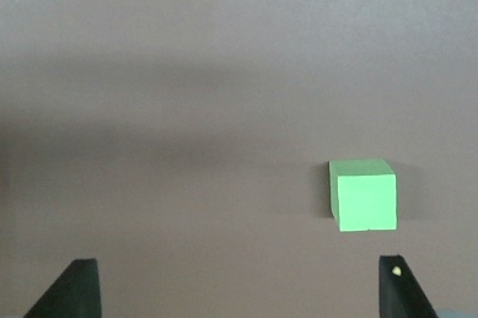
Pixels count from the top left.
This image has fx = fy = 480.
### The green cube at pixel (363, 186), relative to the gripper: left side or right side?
right

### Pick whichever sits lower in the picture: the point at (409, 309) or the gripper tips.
the point at (409, 309)

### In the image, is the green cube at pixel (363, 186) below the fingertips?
no

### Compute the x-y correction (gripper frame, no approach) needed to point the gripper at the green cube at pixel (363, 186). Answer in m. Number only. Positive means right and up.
(0.106, -0.074)

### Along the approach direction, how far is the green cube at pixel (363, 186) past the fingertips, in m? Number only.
0.312

